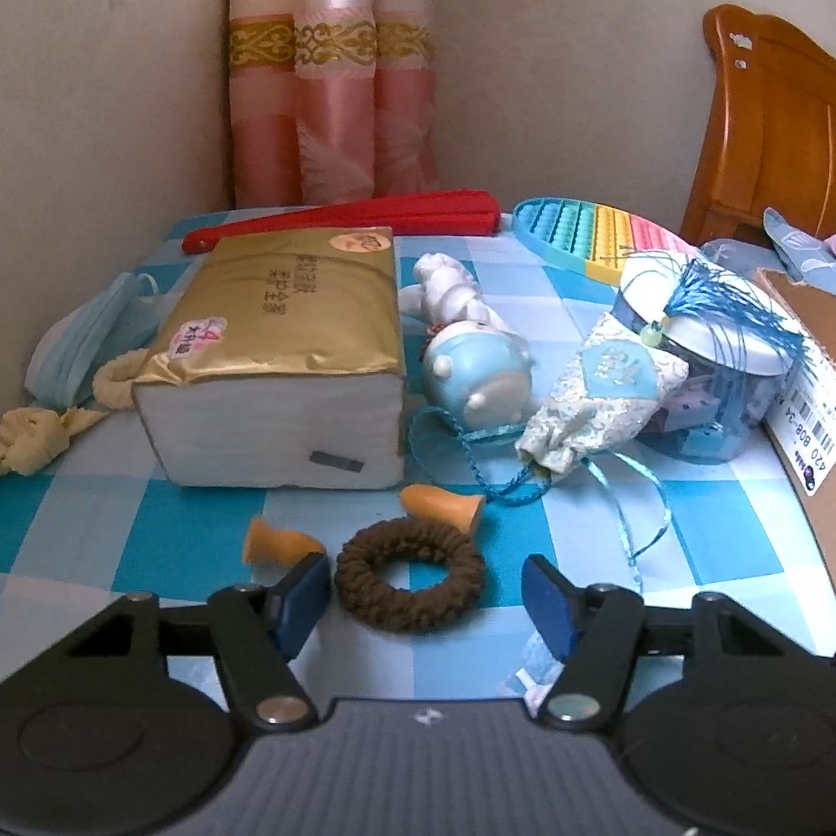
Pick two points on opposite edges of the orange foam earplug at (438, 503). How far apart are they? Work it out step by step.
True span ≈ 3.2 cm
Edges: (401, 491), (481, 517)
Span in the image = √((481 − 401)² + (517 − 491)²) = 84 px
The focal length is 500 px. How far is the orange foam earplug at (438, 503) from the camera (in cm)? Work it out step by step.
Depth = focal length × true span ÷ span in the image = 500 × 3.2 ÷ 84 = 19.0 cm
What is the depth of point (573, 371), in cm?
19.8
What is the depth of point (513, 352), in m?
0.204
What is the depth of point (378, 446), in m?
0.180
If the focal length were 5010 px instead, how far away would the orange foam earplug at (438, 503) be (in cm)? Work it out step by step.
Depth = focal length × true span ÷ span in the image = 5010 × 3.2 ÷ 84 = 190.9 cm
